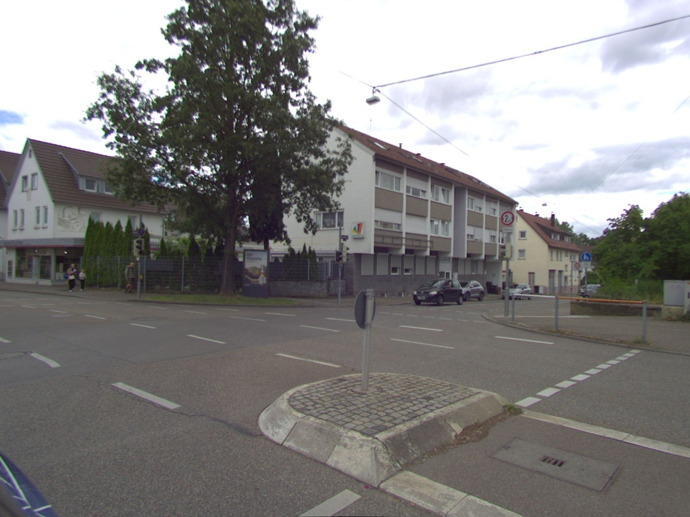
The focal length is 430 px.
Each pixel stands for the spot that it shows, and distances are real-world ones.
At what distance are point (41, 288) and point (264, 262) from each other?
19820 millimetres

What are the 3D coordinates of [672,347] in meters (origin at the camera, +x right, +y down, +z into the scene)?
(7.21, 1.90, 9.41)

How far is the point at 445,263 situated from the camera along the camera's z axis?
4110 cm

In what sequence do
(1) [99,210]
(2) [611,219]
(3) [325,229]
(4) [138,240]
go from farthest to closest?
(1) [99,210], (3) [325,229], (2) [611,219], (4) [138,240]

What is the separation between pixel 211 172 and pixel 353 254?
11309 millimetres

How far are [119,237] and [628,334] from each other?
27.6 m

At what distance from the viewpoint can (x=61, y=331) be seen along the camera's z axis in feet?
33.4

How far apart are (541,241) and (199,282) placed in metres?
49.9

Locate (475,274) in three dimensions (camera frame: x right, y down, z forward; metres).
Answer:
(14.14, 1.71, 46.48)

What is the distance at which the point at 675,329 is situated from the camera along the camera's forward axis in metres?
11.9

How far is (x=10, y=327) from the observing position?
1064 cm

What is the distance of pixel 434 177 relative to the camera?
36.2 m

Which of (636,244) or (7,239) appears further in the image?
(7,239)

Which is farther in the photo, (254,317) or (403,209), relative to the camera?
(403,209)

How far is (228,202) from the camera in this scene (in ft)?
70.2

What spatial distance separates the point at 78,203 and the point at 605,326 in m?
35.9

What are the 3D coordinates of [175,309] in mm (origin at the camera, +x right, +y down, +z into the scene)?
(-7091, 2066, 18107)

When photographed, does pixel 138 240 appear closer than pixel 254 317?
No

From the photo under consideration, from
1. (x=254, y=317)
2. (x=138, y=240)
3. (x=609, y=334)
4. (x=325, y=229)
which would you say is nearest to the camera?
(x=609, y=334)

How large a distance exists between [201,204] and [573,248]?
6520 centimetres

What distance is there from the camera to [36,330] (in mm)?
10386

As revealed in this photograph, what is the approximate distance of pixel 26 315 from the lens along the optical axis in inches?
553

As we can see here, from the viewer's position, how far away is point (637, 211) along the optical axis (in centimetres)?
2294
